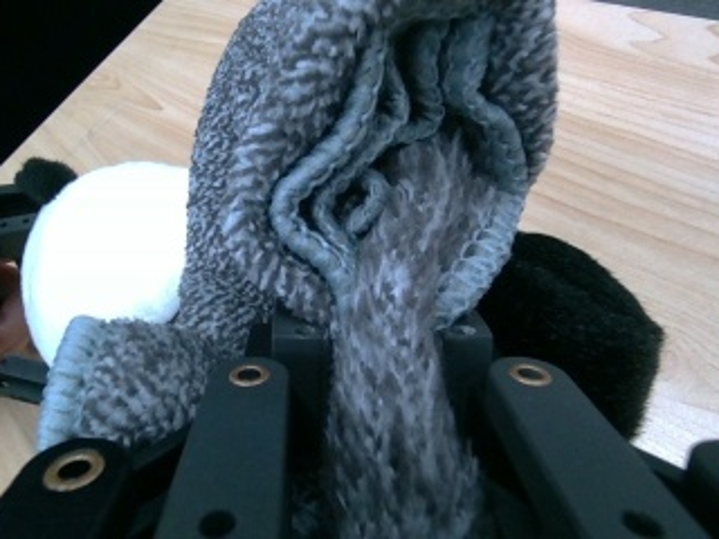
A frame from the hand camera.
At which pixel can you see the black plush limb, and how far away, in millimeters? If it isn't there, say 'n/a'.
(574, 313), 100 mm

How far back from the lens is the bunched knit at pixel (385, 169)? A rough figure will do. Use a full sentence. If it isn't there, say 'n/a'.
The bunched knit at pixel (385, 169) has a depth from the camera of 86 mm.

